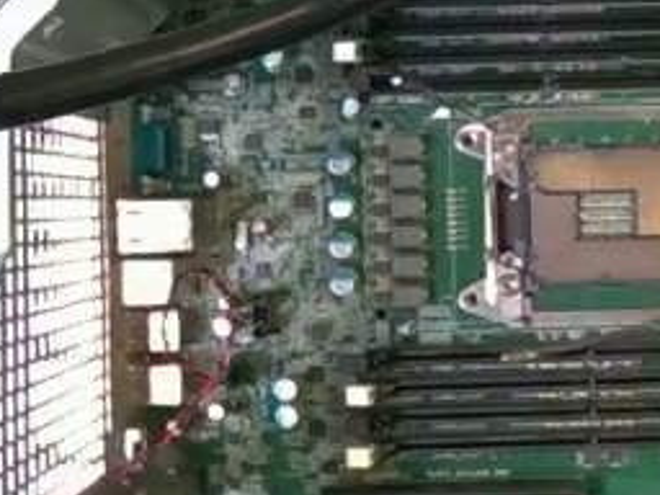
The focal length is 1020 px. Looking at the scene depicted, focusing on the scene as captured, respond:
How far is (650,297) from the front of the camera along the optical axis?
1.136 feet

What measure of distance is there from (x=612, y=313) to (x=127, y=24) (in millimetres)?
186

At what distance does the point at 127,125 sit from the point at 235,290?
0.222ft

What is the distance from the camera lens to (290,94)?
14.26 inches

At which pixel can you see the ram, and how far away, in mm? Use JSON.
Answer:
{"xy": [581, 398], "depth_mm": 351}

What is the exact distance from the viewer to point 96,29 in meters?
0.277

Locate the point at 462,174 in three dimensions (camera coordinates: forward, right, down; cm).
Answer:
(35.5, 4.7, -2.6)

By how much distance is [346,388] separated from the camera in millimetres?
345

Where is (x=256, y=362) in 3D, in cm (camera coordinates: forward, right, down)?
(36.8, -2.5, 4.0)

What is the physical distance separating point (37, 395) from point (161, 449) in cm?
8.7

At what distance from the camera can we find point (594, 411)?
34.9 centimetres

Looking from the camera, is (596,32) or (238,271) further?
(238,271)

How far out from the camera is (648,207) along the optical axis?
344 mm

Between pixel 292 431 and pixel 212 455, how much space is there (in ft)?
0.097

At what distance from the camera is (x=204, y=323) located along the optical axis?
0.369 m

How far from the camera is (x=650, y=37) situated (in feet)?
1.121
